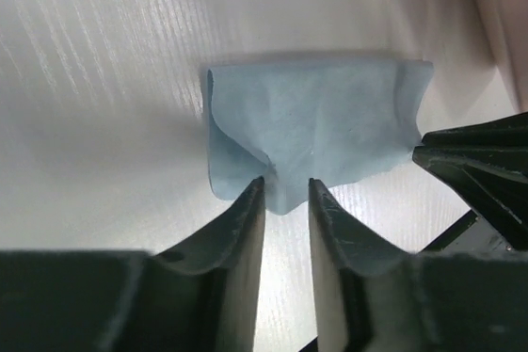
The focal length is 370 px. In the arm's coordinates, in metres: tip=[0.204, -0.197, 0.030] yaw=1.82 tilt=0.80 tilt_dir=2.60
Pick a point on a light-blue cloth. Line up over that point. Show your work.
Light-blue cloth: at (329, 120)
Where the gripper would land: (253, 165)
Error right in the image ~ 0.045 m
Error up in the image ~ 0.013 m
Image right, in the arm's axes = (cos(yaw), sin(yaw)) = (cos(1.82), sin(1.82)) = (-0.247, 0.969)
Image up, in the arm's axes = (-sin(yaw), cos(yaw)) = (-0.969, -0.247)
Move = error right * image right + error up * image up = 0.045 * (-0.247, 0.969) + 0.013 * (-0.969, -0.247) = (-0.024, 0.040) m
New position = tip + move = (0.204, -0.197) + (-0.024, 0.040) = (0.180, -0.157) m
Distance to move = sqrt((-0.024)**2 + 0.040**2) = 0.047 m
Lined up before the move (within 0.02 m)? 0.047 >= 0.02, so no
